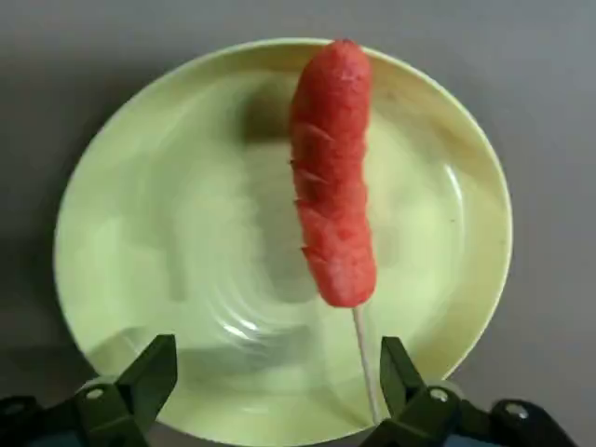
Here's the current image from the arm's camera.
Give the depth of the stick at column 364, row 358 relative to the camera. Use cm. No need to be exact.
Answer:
18 cm.
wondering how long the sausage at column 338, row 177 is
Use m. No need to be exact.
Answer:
0.09 m.
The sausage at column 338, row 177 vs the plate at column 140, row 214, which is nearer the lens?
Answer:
The sausage.
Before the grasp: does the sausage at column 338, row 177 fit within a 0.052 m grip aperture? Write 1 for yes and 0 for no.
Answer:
1
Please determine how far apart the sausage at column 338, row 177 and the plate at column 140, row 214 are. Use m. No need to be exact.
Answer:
0.08 m.
